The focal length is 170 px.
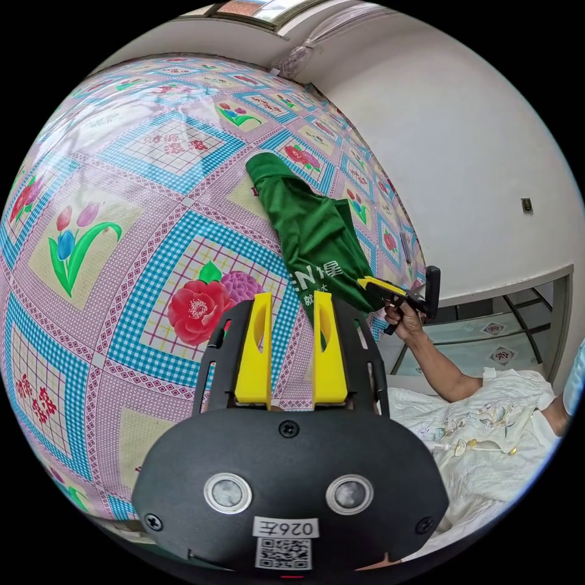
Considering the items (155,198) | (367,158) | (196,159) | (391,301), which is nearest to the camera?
(155,198)

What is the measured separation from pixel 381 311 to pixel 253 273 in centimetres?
46.3

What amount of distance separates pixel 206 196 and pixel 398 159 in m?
1.377

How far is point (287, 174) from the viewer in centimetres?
30.1

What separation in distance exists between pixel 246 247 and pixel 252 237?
0.024 metres

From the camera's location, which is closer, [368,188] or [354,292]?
[354,292]

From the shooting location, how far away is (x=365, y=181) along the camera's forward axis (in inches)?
29.13

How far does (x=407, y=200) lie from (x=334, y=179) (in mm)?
854

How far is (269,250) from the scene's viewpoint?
303 millimetres

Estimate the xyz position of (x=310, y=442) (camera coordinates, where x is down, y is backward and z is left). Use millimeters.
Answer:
(45, -42, -5)

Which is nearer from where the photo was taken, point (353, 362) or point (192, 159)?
point (353, 362)

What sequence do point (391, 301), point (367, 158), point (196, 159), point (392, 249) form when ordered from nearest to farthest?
point (196, 159) → point (391, 301) → point (392, 249) → point (367, 158)

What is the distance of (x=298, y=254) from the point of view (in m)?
0.306

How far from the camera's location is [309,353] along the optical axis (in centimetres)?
32.2

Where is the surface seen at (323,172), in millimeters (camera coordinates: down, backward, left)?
(-441, -502, -105)

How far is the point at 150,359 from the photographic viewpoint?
0.535 feet

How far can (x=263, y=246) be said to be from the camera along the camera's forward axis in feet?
0.970

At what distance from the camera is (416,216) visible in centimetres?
97.4

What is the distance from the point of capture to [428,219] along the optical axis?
921mm

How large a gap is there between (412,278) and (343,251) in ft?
2.640

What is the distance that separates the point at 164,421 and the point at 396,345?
3107 millimetres

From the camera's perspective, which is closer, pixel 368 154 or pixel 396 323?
pixel 396 323

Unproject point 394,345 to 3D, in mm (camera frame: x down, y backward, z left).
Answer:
(791, -2486, -1665)
